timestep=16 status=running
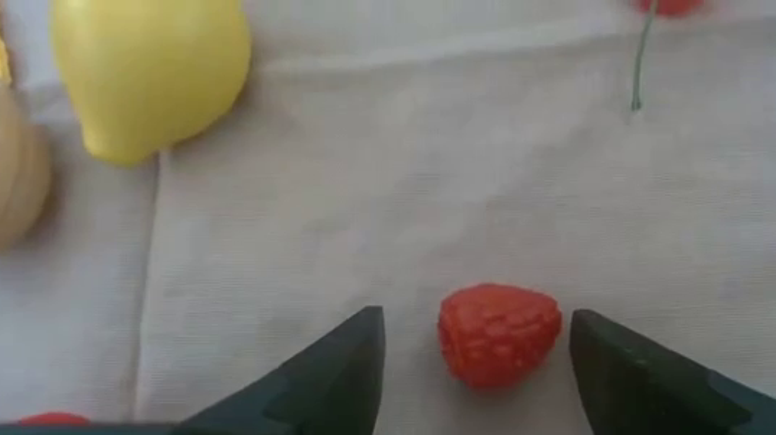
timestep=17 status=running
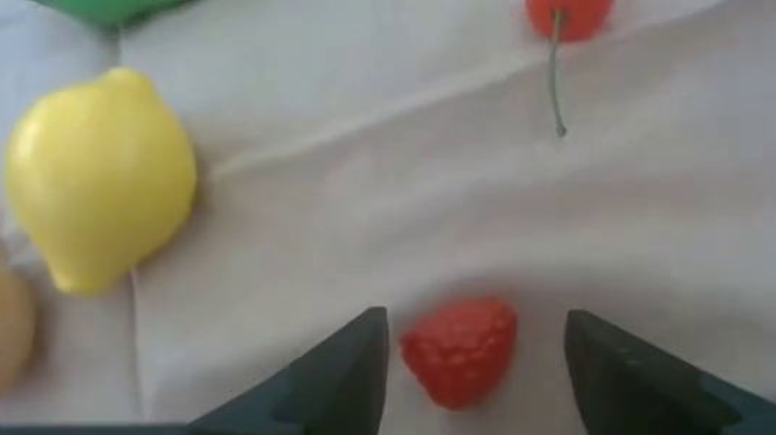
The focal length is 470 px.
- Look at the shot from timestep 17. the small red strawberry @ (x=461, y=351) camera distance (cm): 10.5
